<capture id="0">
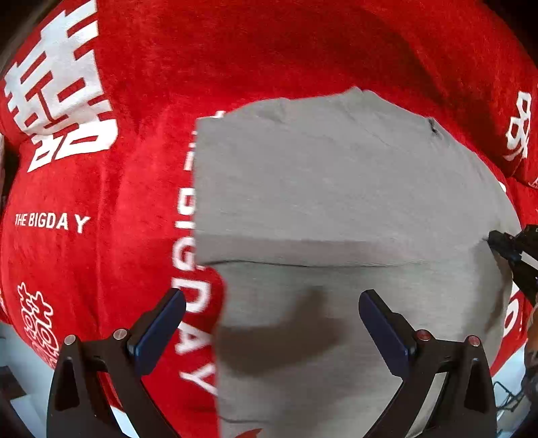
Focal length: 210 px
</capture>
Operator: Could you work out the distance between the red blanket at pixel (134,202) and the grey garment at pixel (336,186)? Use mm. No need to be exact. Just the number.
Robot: 205
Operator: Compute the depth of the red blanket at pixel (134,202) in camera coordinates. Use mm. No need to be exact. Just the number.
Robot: 191
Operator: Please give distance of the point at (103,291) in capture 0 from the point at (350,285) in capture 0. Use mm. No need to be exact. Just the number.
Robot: 244
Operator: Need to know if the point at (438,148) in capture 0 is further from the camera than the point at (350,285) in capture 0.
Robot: yes
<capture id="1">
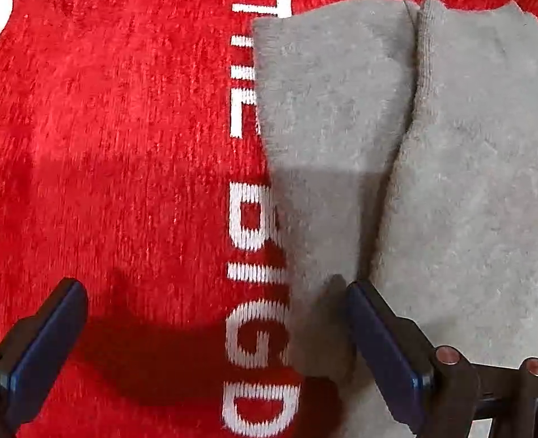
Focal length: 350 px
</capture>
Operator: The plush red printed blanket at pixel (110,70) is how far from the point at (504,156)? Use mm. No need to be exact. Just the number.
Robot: 206
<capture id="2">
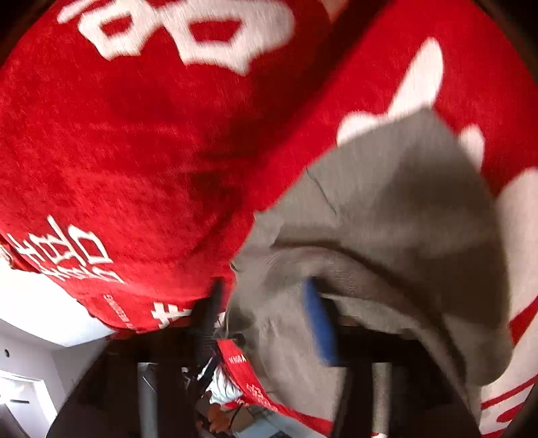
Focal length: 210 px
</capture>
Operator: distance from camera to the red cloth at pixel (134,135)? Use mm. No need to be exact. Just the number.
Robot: 121
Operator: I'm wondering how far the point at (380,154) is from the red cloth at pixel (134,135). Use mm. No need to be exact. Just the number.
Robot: 179
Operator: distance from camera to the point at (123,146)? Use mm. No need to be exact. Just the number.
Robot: 124
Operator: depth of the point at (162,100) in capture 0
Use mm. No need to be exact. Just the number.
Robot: 218
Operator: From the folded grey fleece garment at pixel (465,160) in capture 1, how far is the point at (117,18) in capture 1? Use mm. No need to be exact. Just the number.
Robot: 190
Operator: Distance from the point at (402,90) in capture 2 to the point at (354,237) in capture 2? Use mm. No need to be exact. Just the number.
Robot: 115
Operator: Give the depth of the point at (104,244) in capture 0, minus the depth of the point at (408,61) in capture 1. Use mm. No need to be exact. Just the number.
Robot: 34
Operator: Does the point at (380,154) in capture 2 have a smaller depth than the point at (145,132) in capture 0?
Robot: yes
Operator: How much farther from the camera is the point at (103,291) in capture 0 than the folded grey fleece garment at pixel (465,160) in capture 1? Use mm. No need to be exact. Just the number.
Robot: 23
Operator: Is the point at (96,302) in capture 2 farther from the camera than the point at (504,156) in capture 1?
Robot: yes
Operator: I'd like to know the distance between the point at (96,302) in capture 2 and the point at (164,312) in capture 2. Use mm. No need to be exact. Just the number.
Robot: 235
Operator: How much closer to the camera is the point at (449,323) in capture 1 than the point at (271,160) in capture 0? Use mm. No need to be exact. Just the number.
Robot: 39
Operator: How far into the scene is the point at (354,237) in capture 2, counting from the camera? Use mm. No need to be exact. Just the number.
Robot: 150
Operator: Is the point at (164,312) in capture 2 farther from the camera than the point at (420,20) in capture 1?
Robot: yes
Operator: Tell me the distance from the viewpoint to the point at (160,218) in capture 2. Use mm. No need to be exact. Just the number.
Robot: 203
